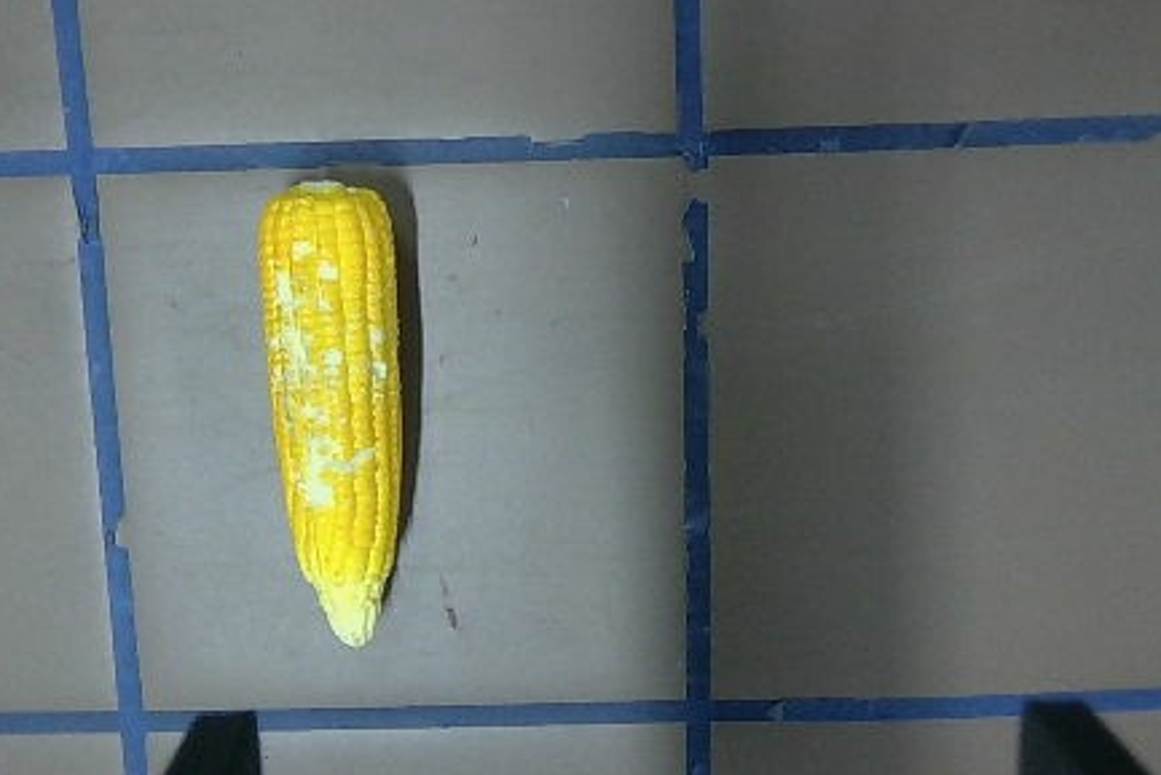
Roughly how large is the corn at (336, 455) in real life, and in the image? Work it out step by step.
Actual span ~ 17.9 cm
Endpoints: (323, 182), (346, 643)
Span in pixels = sqrt((346 - 323)**2 + (643 - 182)**2) = 462 px
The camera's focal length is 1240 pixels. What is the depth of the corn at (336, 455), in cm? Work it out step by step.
Depth = focal length * actual span / span in pixels = 1240 * 17.9 / 462 = 48.0 cm
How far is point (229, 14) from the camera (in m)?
0.470
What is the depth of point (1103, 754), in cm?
12.9
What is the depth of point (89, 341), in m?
0.494
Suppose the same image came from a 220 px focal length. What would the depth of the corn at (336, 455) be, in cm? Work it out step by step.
Depth = focal length * actual span / span in pixels = 220 * 17.9 / 462 = 8.5 cm
